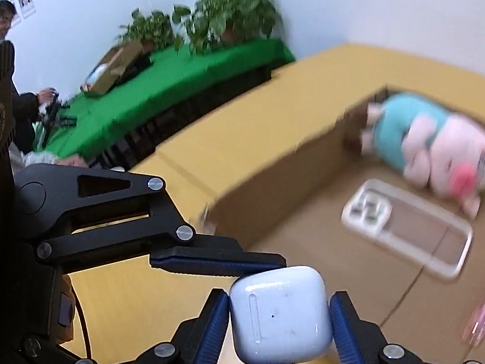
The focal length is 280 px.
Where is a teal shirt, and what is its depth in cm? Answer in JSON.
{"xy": [402, 107], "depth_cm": 30.0}
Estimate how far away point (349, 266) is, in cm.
28.6
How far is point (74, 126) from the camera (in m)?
0.906
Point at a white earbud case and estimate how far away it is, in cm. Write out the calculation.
Position in the image: (280, 317)
Opposite edges: (231, 324), (328, 309)
Size in pixels = √((328 - 231)² + (324 - 309)²) = 98 px
Real size ≈ 4.0 cm
Depth = focal length · real size / size in pixels = 280 · 4.0 / 98 = 11.4 cm
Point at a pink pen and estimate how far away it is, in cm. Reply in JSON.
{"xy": [476, 329], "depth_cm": 20.9}
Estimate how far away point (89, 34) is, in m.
1.377
